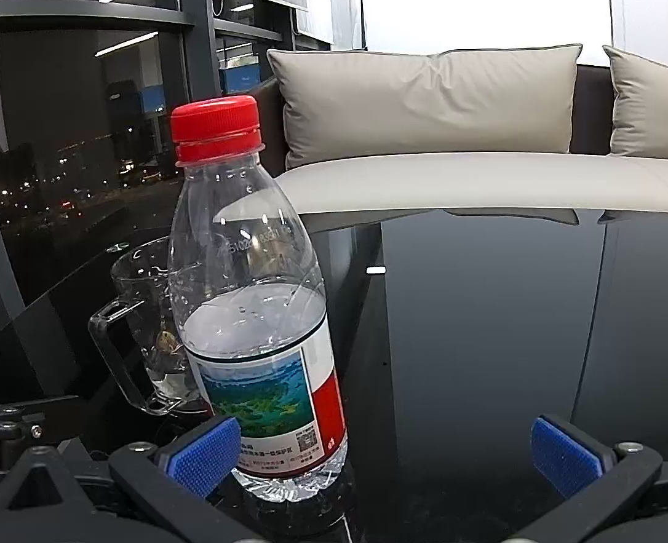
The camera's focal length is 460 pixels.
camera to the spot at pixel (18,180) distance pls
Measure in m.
Its depth is about 1.200 metres.

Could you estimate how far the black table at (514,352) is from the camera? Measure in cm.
30.9 centimetres or so.

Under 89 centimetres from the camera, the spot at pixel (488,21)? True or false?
False.

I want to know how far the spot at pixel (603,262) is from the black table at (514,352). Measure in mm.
That's roughly 208 millimetres.

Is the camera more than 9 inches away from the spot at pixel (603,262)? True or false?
True.

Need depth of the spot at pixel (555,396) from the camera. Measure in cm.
That's 25.7 centimetres.

